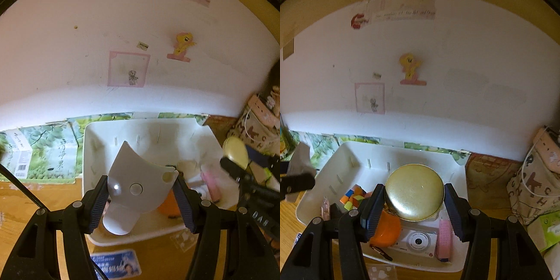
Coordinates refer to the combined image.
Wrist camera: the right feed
Q: What distance separates the round gold-lidded tin at <414, 191> from the camera? Use a full sentence.
A: The distance from the camera to the round gold-lidded tin at <414, 191> is 10.4 centimetres.
Q: Where along the depth axis is the bin at <312, 198>, counting from the camera? Use a full sentence.
A: Relative to the camera, the bin at <312, 198> sits at a depth of 18.8 centimetres.
Q: Which is closer: the surface at <302, 143>, the scrambled puzzle cube at <352, 197>? Use a full sentence.
A: Between the surface at <302, 143> and the scrambled puzzle cube at <352, 197>, the lens is nearest to the surface at <302, 143>.
Q: Estimate depth: the surface at <376, 221>. Use a full sentence.
A: Seen from the camera, the surface at <376, 221> lies at a depth of 7.7 centimetres.
Q: Okay, the surface at <522, 168> versus the surface at <348, 202>: which one's closer to the camera? Use a full sentence.
A: Looking at the surface at <522, 168> and the surface at <348, 202>, what sits nearer the lens is the surface at <348, 202>.
Q: Tell me how far into the scene the surface at <356, 233> sits, measured from the camera. Use a full sentence.
A: The range from the camera to the surface at <356, 233> is 5.5 centimetres.
Q: Can you estimate how far the round gold-lidded tin at <414, 191> is from the bin at <312, 198>? Use a full sentence.
A: The distance of the bin at <312, 198> from the round gold-lidded tin at <414, 191> is about 24.7 centimetres.
Q: how far away is the surface at <463, 74> from the camera in this shot
Use a full sentence.
A: From the viewpoint of this photo, the surface at <463, 74> is 20.9 centimetres away.
